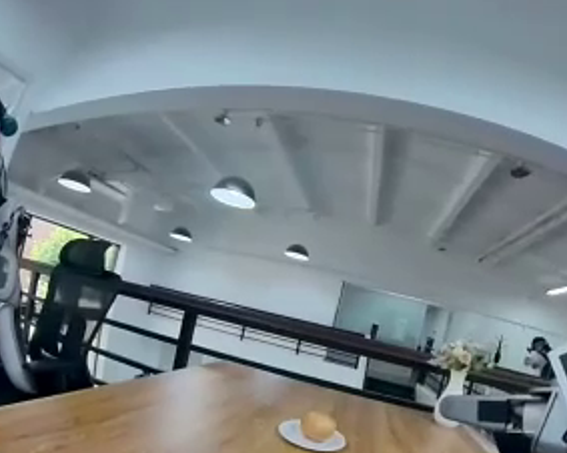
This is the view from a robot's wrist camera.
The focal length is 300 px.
In terms of distance to the camera, between the spot at [101, 155] and the spot at [333, 249] the larger belongs to the spot at [333, 249].
The vector from the food at [319, 429] to the spot at [225, 259] has a length of seven hundred twenty-four centimetres.
The depth offset of the spot at [99, 123] relative to the food at [319, 429] is four hundred sixty-one centimetres.
Of the spot at [225, 259] and the spot at [539, 177], the shallower in depth is the spot at [539, 177].
From the spot at [379, 77] to the spot at [99, 123] it is five hundred twenty-one centimetres.
The spot at [253, 227] sits seven hundred sixty centimetres from the camera.
Looking through the camera, the spot at [379, 77] is about one hundred fifty-seven centimetres away.
